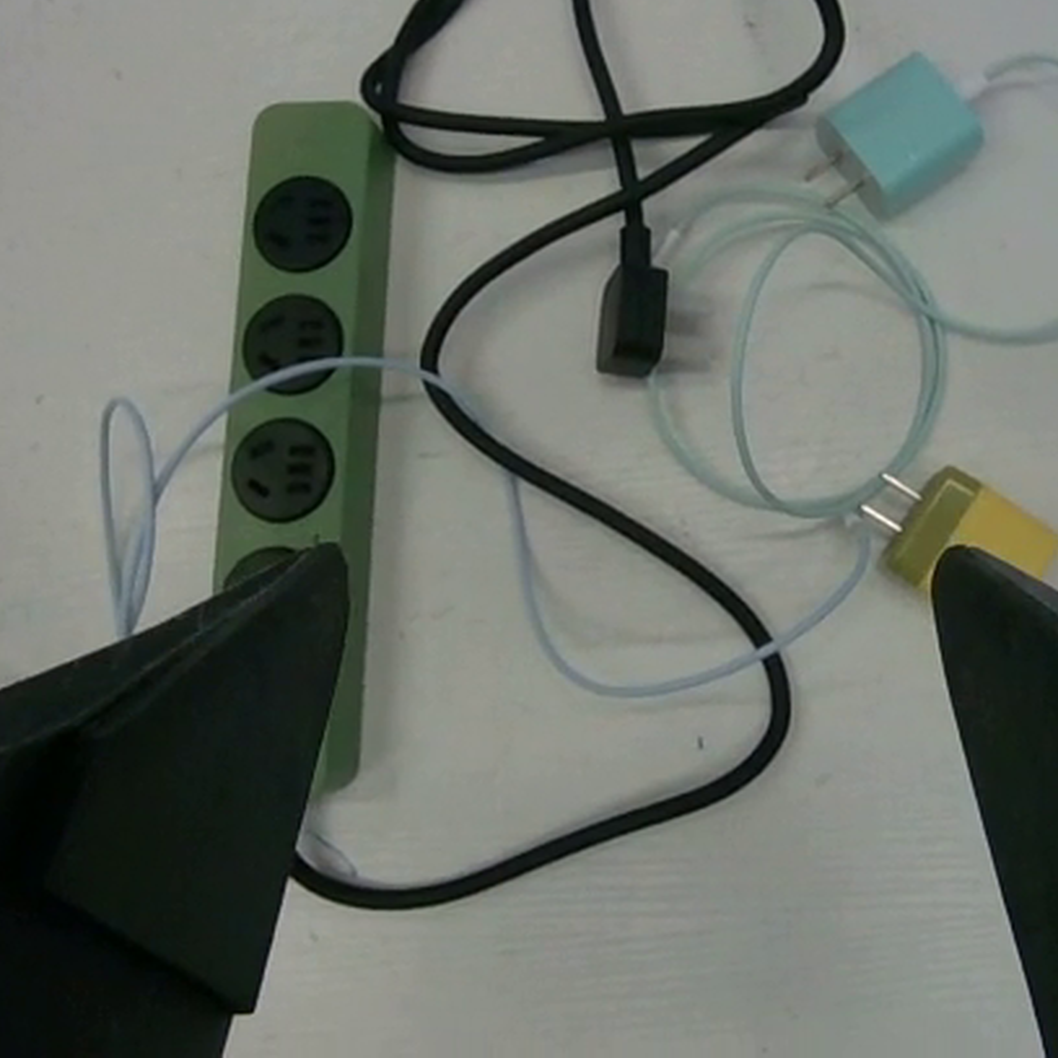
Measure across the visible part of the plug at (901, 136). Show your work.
Actual span ≈ 4.4 cm
Opposite edges: (867, 86), (938, 188)
Span in the image = sqrt((938 - 867)^2 + (188 - 86)^2) = 124 px
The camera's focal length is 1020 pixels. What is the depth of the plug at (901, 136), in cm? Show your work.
Distance from the camera = focal length * actual span / span in the image = 1020 * 4.4 / 124 = 36.2 cm
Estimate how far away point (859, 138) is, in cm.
35.4
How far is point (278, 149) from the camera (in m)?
0.37
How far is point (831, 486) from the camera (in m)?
0.36
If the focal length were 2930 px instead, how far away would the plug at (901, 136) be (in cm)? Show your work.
Distance from the camera = focal length * actual span / span in the image = 2930 * 4.4 / 124 = 104.0 cm
